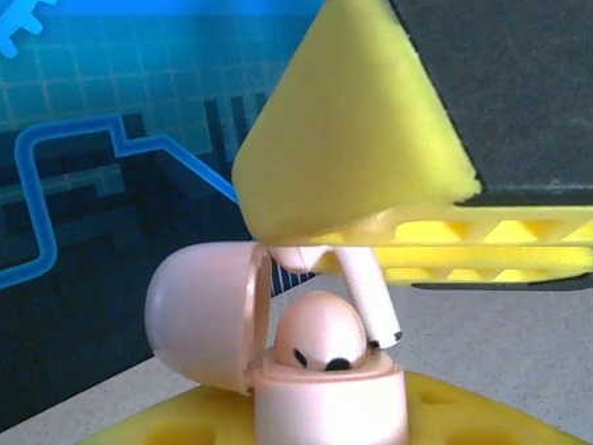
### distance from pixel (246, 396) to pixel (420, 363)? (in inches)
I'd say 19.6 in.

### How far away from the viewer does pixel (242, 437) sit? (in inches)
Roughly 2.6 in from the viewpoint.

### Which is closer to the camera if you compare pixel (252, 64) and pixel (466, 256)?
That would be pixel (466, 256).

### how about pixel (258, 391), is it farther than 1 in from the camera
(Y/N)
Y

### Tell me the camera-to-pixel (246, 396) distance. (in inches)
Somewhere near 3.0 in.

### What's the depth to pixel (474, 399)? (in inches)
2.9 in.

